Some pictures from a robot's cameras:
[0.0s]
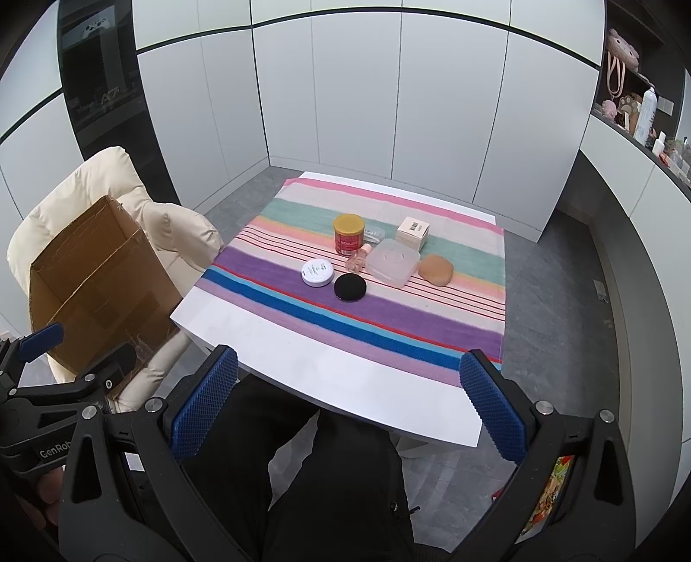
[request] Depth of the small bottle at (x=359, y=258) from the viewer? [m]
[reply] 0.477 m
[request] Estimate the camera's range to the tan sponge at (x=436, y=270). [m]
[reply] 0.459 m
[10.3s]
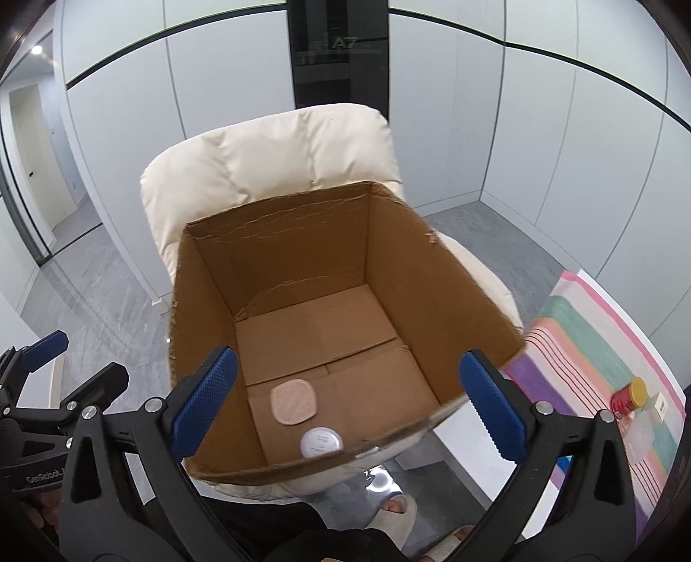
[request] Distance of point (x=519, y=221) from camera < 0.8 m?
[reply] No
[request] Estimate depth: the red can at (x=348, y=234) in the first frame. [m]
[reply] 0.456 m
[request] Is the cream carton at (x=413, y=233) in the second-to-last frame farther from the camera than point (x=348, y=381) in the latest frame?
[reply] Yes
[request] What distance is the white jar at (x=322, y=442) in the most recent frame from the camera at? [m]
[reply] 0.293 m
